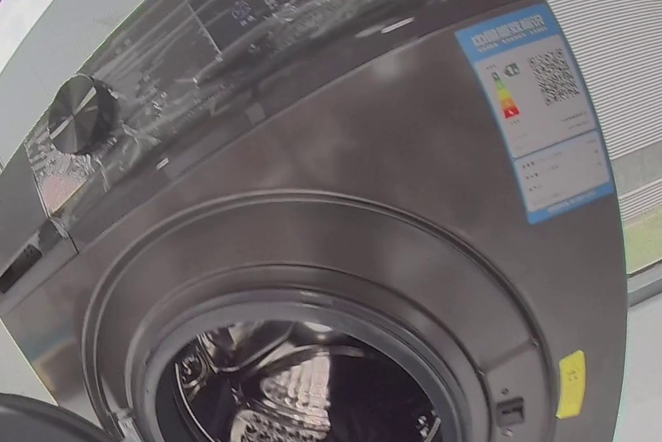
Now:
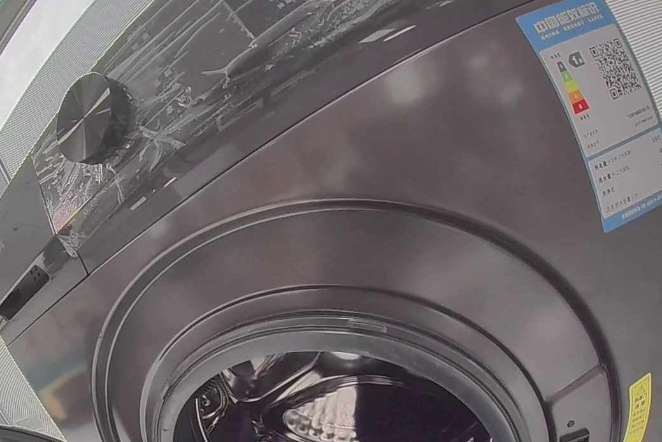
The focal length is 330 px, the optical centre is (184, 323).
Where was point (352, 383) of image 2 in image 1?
[324, 353]
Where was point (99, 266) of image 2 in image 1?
[87, 245]
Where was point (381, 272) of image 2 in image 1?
[330, 254]
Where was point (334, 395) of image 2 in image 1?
[308, 364]
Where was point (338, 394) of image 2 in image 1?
[312, 364]
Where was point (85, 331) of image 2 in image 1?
[75, 304]
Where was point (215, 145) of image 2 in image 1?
[188, 143]
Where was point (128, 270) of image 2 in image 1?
[113, 249]
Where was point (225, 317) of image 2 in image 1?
[198, 290]
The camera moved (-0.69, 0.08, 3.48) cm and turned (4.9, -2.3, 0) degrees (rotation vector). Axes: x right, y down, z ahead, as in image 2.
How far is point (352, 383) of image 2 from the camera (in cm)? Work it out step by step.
Match in image 1: (324, 353)
Lens distortion: too large to triangulate
Depth by eye ≈ 48.9 cm
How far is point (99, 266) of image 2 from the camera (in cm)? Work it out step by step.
Match in image 1: (87, 245)
Lens distortion: small
Corrected for the turn = (87, 245) rotated by (-4.9, 2.3, 0) degrees = (103, 275)
Shift in y = 275 - 266 = 9 px, too small to triangulate
Depth by eye ≈ 24.9 cm
